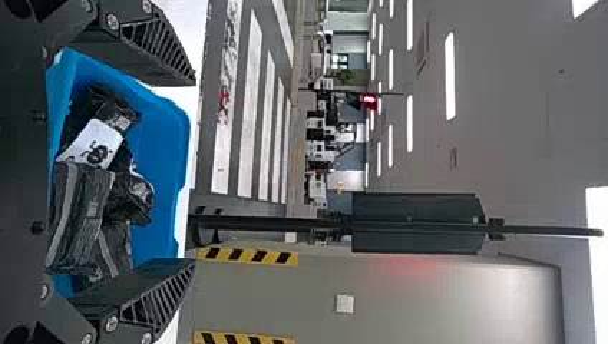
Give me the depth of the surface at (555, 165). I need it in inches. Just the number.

92.7

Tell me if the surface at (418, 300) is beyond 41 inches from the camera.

yes

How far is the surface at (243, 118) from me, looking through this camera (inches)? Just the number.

138.7

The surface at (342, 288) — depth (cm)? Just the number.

235.2

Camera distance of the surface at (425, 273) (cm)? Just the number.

231.2

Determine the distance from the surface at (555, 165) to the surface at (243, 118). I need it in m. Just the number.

2.928

